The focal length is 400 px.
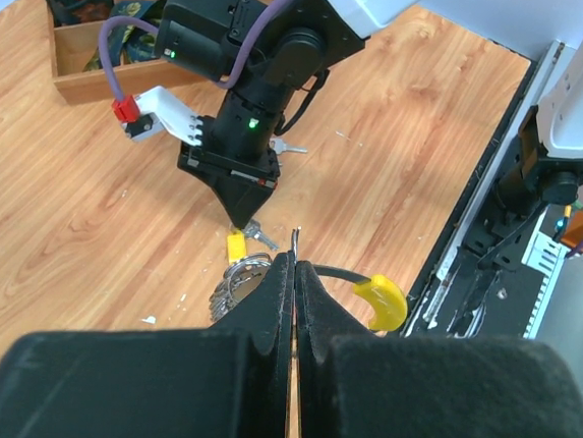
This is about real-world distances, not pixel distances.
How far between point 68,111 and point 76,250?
0.652 ft

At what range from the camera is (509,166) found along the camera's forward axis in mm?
525

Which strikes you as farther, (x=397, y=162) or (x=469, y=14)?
(x=469, y=14)

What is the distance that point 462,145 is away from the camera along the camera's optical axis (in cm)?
54.4

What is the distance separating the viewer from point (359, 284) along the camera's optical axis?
0.175 m

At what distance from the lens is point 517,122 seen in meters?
0.564

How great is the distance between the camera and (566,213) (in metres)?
0.510

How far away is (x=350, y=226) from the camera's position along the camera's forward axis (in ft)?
1.606

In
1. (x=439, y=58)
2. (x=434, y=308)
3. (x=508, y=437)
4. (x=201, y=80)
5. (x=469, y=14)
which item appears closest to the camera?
(x=508, y=437)

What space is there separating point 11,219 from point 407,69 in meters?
0.565

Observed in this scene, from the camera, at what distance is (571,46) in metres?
0.626

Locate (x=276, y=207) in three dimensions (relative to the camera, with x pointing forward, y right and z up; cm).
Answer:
(49.4, -1.9, 1.5)

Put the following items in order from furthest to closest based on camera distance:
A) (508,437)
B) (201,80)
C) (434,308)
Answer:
1. (201,80)
2. (434,308)
3. (508,437)

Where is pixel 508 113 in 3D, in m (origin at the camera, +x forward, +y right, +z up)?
(0.573, 0.318, 0.154)

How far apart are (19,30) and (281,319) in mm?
696

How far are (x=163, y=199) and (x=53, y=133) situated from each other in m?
0.177

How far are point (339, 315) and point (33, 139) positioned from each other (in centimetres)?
55.9

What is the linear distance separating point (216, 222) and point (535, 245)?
0.399 m

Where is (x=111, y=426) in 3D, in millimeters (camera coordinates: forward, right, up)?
(30, -14, -16)

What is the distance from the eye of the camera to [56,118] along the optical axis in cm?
52.4

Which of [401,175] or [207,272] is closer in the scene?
[207,272]

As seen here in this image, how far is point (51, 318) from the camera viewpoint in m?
0.431

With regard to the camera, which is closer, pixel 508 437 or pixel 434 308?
pixel 508 437
